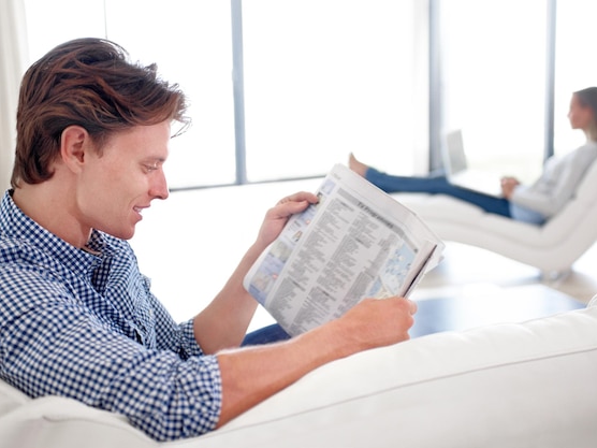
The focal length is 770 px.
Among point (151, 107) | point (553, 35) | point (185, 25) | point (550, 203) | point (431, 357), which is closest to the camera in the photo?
point (431, 357)

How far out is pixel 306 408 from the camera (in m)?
0.69

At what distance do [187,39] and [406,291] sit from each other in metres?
6.04

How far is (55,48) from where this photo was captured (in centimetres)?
105

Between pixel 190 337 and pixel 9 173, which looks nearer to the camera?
pixel 190 337

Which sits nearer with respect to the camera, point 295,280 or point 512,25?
point 295,280

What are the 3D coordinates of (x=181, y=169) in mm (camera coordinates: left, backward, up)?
(1055, -6925, 496)

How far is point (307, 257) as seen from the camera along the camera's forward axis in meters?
1.27

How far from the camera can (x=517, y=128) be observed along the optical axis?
15.6 ft

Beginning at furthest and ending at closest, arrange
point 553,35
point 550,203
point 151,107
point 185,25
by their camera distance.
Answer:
point 185,25
point 553,35
point 550,203
point 151,107

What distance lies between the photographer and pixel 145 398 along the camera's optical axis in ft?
2.53

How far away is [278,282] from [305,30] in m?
6.22

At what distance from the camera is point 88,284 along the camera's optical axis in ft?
3.64

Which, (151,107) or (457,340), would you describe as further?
(151,107)

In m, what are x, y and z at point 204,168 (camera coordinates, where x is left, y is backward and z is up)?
(0.87, -7.10, 0.52)

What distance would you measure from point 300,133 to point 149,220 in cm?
260

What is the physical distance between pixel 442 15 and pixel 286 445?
6.12 m

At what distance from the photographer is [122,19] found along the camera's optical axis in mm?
6414

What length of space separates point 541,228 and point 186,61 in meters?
4.15

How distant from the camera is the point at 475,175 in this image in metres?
4.18

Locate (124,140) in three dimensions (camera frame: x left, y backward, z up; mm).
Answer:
(244, -1070, 117)

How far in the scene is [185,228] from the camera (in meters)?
5.02

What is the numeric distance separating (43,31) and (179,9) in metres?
1.34
